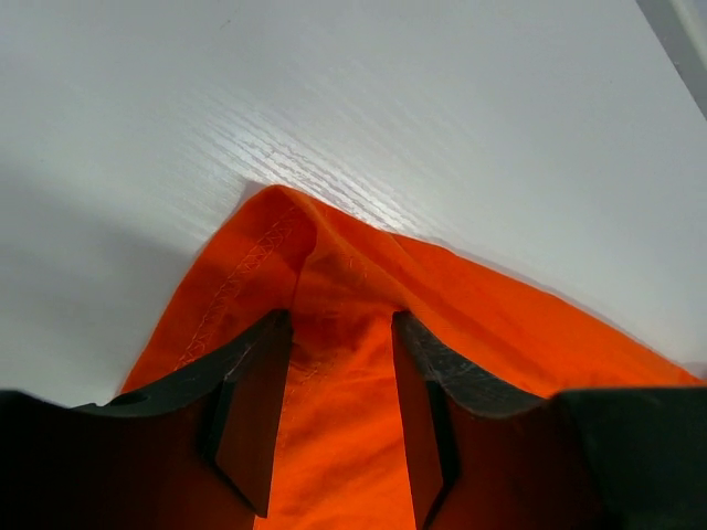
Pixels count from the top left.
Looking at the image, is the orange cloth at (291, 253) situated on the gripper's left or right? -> I'd say left.
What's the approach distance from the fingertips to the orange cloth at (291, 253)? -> That'd be 13 millimetres.
